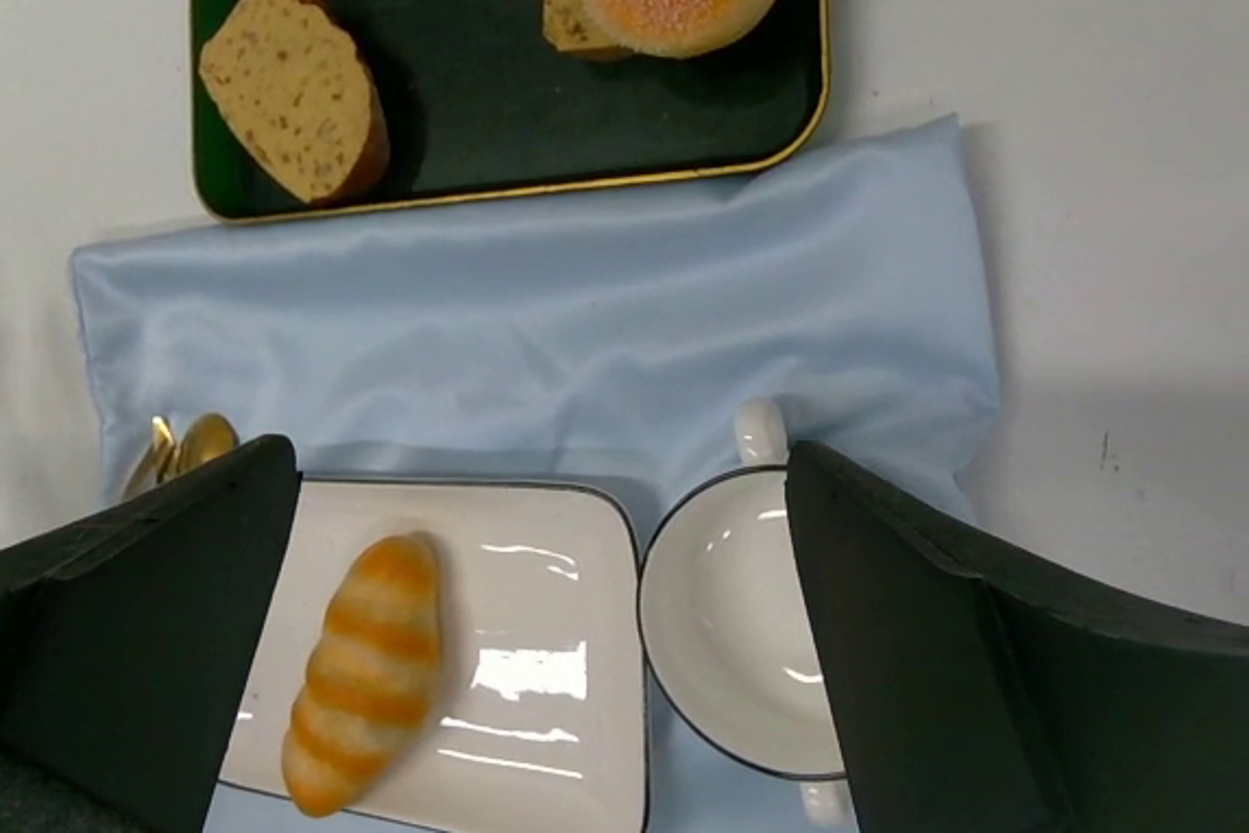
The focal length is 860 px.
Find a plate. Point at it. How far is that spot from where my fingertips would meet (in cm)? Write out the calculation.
Where the fingertips would meet: pixel (536, 456), depth ≈ 14.9 cm
Plate: pixel (532, 692), depth ≈ 36.3 cm
Ahead = object depth − fingertip depth = 36.3 − 14.9 = 21.4 cm
Right of the fingertips ≈ -1.0 cm
Down from the fingertips ≈ 12.8 cm
Straight-line distance = √(ahead² + right² + down²) = √(21.4² + (-1.0)² + 12.8²) = 25.0 cm
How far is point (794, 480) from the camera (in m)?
0.145
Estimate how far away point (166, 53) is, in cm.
46.7
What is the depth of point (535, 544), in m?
0.358
